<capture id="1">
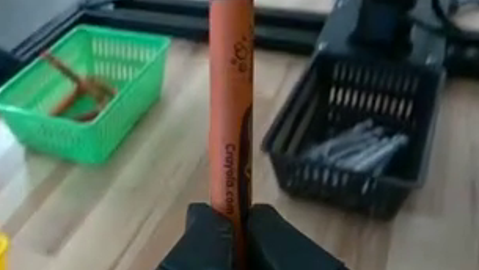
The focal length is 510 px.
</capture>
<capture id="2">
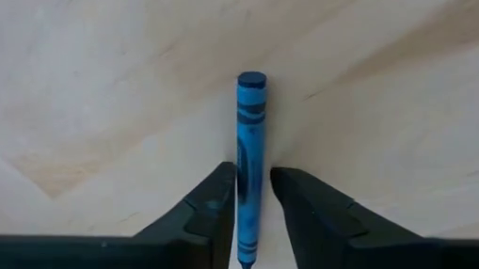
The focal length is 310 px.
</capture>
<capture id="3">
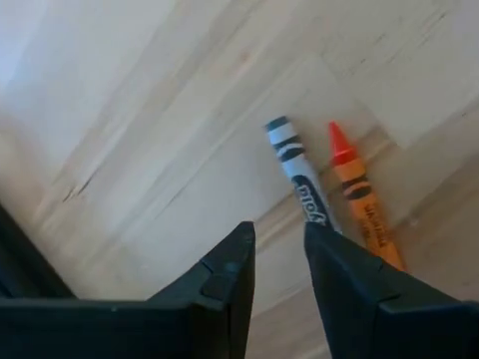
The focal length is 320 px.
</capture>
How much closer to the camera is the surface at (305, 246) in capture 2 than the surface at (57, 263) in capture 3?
9 cm.
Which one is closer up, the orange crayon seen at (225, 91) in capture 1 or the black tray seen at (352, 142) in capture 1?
The orange crayon.
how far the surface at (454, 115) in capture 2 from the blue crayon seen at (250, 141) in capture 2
6 cm.
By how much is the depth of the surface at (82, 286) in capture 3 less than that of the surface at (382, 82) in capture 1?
30 cm.
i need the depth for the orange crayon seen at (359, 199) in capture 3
10 cm.
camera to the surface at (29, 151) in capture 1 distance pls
46 cm.
